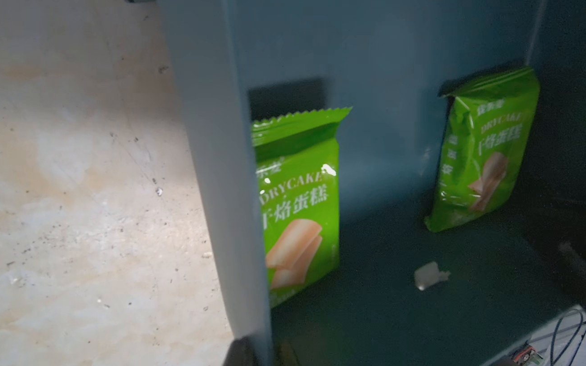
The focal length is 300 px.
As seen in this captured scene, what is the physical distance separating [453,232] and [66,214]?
20.8 centimetres

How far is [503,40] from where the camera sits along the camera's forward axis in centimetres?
16.8

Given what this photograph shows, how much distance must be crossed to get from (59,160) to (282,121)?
4.89 inches

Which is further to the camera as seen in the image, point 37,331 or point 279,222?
point 37,331

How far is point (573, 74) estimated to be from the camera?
0.16 meters

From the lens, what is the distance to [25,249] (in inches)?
5.63

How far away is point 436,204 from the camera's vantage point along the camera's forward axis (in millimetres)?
174

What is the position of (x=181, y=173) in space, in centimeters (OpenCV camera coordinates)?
(-6.8, -0.5, 17.3)

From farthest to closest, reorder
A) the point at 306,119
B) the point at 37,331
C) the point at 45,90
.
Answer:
the point at 37,331 → the point at 45,90 → the point at 306,119

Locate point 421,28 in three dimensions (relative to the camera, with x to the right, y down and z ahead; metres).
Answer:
(0.057, -0.066, 0.145)

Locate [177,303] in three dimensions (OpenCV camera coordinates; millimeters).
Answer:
(-80, 77, 199)

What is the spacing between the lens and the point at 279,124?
9.5 cm

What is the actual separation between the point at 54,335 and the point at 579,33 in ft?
1.03

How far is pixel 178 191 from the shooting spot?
0.18 m

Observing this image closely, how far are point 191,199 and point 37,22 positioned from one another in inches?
4.41

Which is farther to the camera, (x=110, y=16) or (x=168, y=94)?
(x=168, y=94)

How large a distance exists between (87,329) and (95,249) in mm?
52

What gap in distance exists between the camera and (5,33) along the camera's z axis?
11.5 cm

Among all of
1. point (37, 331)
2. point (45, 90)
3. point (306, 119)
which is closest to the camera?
point (306, 119)

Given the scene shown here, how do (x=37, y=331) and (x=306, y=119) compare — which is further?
(x=37, y=331)

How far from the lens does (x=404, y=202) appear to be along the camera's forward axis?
0.556 feet

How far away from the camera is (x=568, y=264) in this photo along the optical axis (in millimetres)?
130

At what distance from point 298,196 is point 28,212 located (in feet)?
0.47
